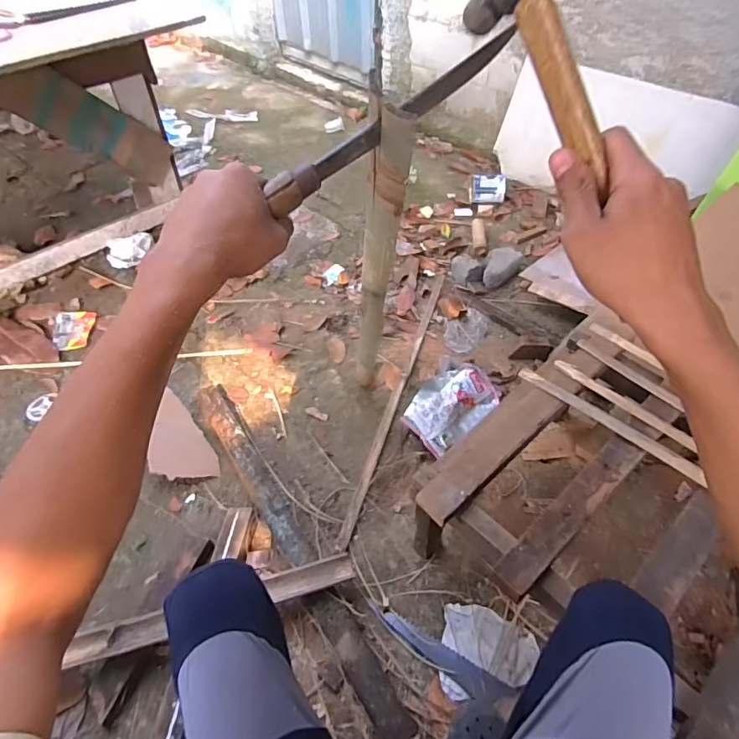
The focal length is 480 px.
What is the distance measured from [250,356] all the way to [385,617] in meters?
0.847

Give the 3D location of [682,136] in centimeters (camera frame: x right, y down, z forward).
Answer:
(105.3, -78.5, 162.5)

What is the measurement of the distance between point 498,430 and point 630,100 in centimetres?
138.6

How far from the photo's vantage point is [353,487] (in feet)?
3.921

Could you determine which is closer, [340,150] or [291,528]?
[340,150]

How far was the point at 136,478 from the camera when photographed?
0.323 metres

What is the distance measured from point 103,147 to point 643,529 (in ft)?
6.447

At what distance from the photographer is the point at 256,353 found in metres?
1.511

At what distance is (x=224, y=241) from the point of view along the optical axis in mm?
340

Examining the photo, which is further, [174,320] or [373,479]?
[373,479]

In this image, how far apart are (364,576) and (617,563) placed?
1.843 feet

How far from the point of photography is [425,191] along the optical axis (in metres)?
2.077

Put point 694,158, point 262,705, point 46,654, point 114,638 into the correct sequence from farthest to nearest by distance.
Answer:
1. point 694,158
2. point 114,638
3. point 262,705
4. point 46,654

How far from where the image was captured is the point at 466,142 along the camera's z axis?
2346 mm

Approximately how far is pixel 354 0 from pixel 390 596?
2670 millimetres

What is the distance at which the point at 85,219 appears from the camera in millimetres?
2055

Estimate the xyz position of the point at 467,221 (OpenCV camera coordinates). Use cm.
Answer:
(38.5, -57.9, 189.1)

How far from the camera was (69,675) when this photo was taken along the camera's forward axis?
0.934 meters

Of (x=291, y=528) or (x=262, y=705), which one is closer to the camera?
(x=262, y=705)

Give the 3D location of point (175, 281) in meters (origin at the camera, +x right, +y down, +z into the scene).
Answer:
(-0.129, -0.058, 0.322)

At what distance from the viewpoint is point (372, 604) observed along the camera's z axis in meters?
1.024

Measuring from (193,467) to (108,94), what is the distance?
4.076 ft

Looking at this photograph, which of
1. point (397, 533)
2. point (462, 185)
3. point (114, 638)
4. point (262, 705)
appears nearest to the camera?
point (262, 705)
